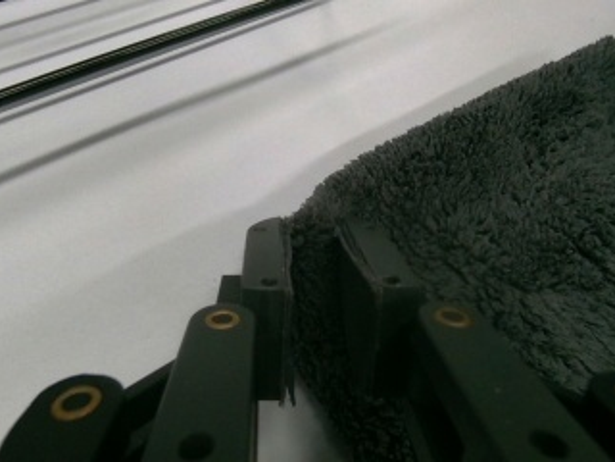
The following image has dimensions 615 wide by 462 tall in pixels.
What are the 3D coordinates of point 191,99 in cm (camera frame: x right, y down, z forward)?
(-3.8, -4.3, 13.4)

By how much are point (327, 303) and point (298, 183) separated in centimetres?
4.9

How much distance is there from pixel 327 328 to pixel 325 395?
0.53 inches

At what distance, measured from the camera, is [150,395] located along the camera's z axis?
0.060m

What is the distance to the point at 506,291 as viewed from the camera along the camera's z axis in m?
0.097

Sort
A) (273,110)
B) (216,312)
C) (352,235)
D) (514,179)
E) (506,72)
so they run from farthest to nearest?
(506,72), (273,110), (514,179), (352,235), (216,312)

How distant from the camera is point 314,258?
9.3 cm

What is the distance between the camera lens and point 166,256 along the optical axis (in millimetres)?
111

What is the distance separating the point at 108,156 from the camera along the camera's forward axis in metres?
0.119

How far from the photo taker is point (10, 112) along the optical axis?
0.387 ft

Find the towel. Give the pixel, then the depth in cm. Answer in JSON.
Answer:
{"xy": [521, 231], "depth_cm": 10.3}

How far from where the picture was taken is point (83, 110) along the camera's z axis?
0.405 feet

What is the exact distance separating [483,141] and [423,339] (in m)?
0.064

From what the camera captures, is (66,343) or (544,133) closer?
(66,343)

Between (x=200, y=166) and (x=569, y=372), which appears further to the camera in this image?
(x=200, y=166)

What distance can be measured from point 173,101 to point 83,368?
85 mm

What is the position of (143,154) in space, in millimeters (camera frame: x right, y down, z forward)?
(-50, -23, 122)

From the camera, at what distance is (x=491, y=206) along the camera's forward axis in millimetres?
106
